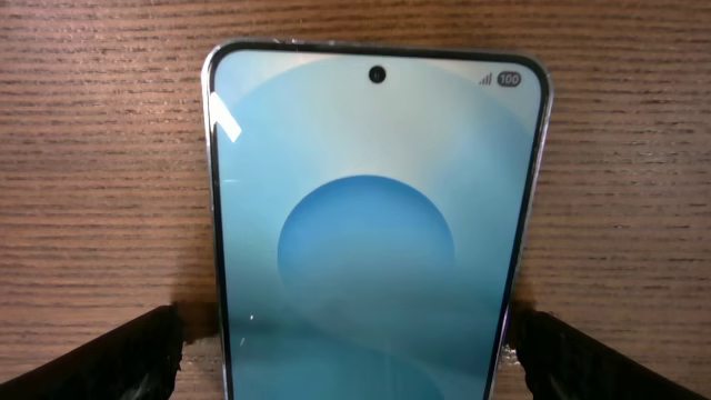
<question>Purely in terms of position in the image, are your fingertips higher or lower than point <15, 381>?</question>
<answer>The fingertips are higher in the image.</answer>
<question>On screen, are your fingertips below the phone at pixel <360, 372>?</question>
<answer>No.</answer>
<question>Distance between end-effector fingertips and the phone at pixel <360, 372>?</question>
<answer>Looks like 0.011 metres.</answer>
